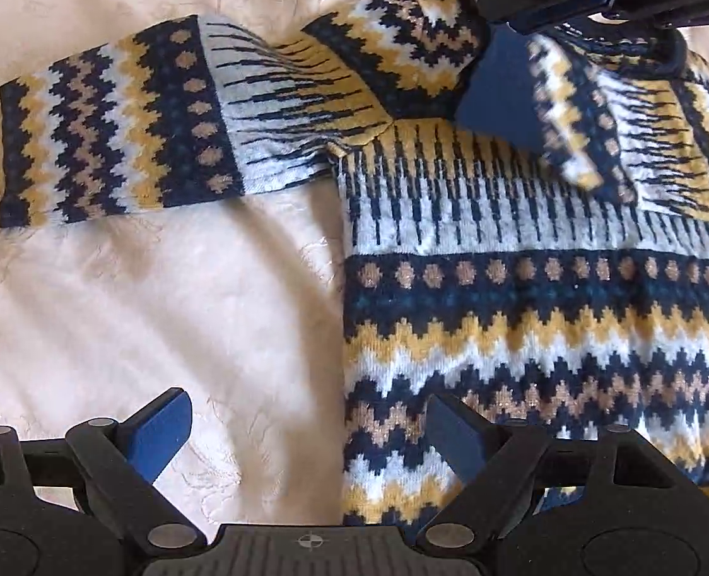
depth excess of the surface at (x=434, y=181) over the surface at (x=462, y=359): 0.032 m
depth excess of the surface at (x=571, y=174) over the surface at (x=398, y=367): 0.039 m
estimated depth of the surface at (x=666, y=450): 0.201 m
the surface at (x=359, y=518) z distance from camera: 0.182 m
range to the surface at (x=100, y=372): 0.204 m
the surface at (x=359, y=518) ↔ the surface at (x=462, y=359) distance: 0.084 m
